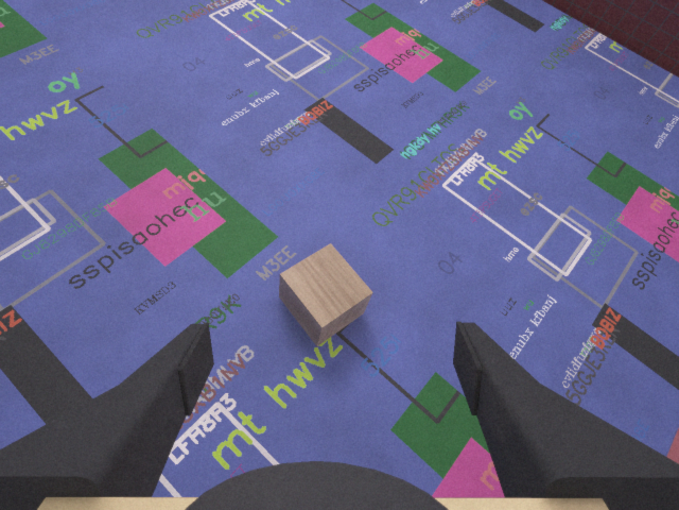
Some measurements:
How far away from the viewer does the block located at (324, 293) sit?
~28.1 centimeters.
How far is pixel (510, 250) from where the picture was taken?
~35.8 centimeters.
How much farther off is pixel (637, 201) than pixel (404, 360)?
~10.2 centimeters.
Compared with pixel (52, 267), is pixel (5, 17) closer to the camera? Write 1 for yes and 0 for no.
0
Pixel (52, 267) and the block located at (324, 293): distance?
~18.0 centimeters.
